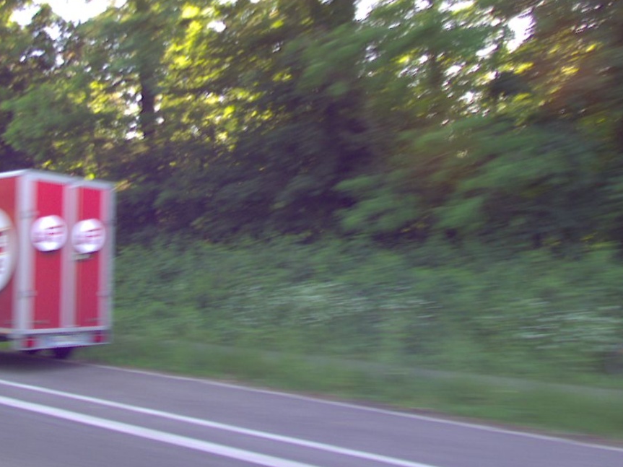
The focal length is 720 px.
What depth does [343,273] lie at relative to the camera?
14679mm

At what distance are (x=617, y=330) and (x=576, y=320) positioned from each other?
1285mm

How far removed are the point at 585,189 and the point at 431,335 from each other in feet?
18.8

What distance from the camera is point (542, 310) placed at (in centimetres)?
1234

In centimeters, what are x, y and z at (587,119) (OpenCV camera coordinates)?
(598, -247, 1770)

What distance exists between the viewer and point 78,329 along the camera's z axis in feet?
30.6

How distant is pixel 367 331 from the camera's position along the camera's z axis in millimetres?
12944

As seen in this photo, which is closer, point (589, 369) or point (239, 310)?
point (589, 369)

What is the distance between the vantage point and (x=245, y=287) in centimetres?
1519

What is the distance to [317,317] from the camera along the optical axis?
43.2ft

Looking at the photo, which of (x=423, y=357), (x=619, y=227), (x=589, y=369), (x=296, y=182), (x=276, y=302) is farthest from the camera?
(x=296, y=182)

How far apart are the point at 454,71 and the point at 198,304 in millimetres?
7114

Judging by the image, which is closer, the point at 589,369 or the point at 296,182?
the point at 589,369

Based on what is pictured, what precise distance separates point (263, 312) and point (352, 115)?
7.75 metres

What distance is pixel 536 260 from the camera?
49.9 feet

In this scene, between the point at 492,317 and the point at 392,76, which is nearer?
the point at 492,317

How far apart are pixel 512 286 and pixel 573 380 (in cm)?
218

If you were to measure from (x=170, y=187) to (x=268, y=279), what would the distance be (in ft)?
24.4

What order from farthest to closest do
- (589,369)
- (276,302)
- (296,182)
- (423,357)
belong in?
(296,182)
(276,302)
(423,357)
(589,369)

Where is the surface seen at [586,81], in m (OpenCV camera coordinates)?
(5.22, -2.89, 15.54)

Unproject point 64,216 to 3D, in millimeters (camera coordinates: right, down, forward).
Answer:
(-3270, -215, 9178)

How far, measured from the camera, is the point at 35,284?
343 inches

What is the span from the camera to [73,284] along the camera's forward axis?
30.3ft
